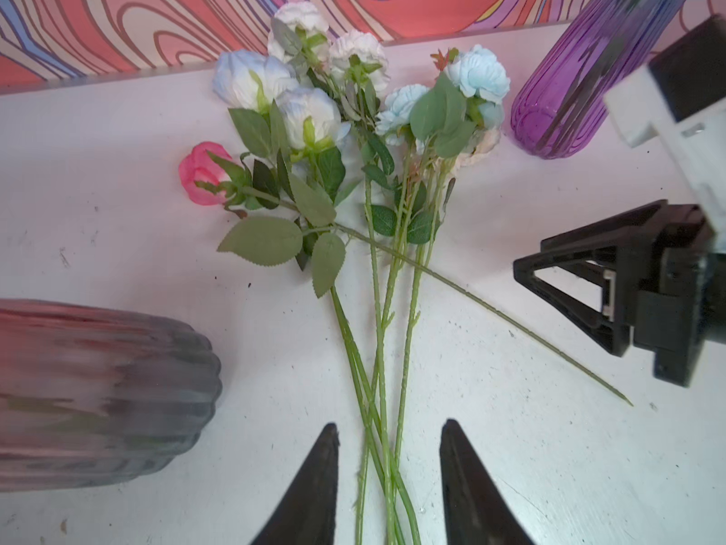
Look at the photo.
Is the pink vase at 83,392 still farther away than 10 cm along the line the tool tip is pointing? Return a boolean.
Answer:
False
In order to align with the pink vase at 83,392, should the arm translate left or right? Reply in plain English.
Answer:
Relative to the gripper, the pink vase at 83,392 is on the left.
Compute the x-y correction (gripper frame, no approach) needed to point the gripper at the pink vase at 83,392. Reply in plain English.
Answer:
The alignment correction needed for the pink vase at 83,392 in the gripper's frame is 13.6 cm to the left and 2.1 cm down.
